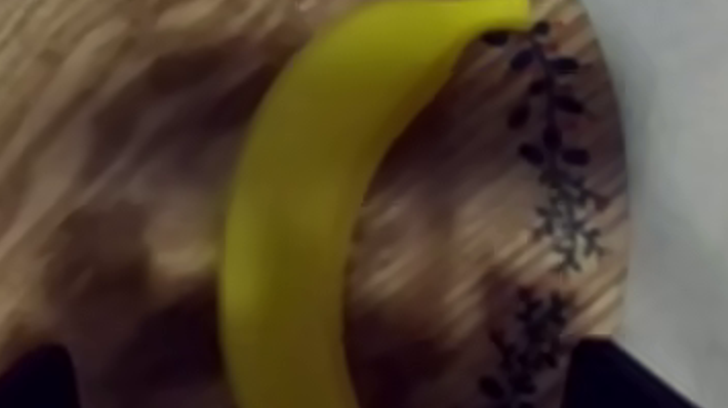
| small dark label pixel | not in the image |
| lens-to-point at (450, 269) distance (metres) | 0.208 |
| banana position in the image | (300, 271) |
